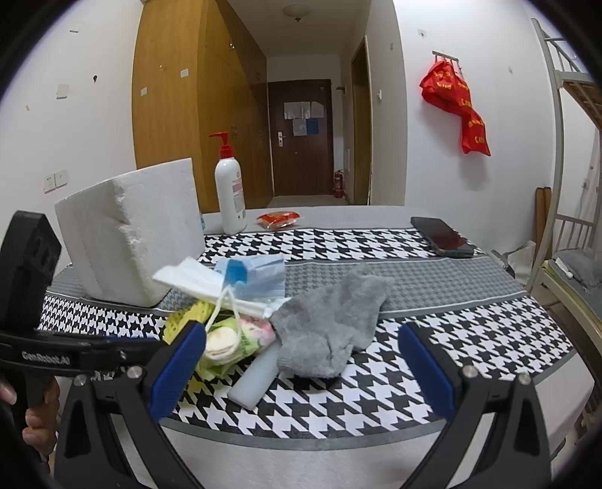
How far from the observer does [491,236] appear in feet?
4.309

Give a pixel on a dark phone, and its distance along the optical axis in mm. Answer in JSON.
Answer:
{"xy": [440, 237], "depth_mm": 355}

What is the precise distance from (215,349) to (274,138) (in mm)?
3940

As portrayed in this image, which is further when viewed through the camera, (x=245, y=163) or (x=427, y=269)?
(x=245, y=163)

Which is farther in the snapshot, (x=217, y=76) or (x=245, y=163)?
(x=245, y=163)

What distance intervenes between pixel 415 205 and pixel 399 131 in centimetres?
48.3

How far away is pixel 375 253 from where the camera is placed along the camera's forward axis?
0.339 meters

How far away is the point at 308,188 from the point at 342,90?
1809 millimetres

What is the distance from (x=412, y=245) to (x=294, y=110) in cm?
376.3

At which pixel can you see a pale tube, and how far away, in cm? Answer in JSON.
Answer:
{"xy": [256, 376], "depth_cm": 15.4}

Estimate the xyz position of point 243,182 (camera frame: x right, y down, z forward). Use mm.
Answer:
(-599, -767, 2271)

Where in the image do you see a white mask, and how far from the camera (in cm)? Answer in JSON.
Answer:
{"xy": [188, 278], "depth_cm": 19.5}

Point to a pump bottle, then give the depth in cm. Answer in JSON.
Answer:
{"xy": [230, 196], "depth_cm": 40.3}

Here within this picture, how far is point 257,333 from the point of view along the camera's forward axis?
0.172 meters

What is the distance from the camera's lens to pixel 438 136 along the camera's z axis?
1061mm

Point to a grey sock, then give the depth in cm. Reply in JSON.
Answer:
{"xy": [335, 320], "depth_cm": 20.5}

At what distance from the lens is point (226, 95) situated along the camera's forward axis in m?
1.557

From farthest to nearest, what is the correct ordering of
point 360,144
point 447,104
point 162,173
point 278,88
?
point 278,88 → point 360,144 → point 447,104 → point 162,173

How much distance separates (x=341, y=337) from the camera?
18.3 centimetres

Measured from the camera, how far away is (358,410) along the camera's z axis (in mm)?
133

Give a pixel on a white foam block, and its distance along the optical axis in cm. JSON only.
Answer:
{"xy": [128, 233], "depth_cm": 19.4}

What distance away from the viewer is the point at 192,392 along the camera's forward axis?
0.146 meters

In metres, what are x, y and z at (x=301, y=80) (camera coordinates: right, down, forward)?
(0.007, -2.894, 2.997)
